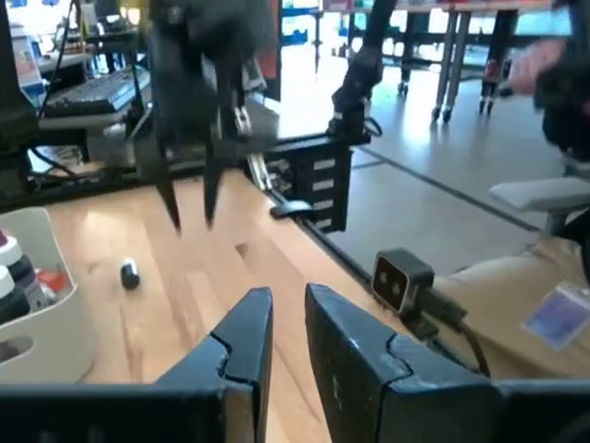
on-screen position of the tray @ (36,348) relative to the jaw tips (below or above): Below.
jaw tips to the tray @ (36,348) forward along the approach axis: 14 centimeters.
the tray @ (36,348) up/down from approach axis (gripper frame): 12 centimeters down.
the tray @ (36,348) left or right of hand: Left.
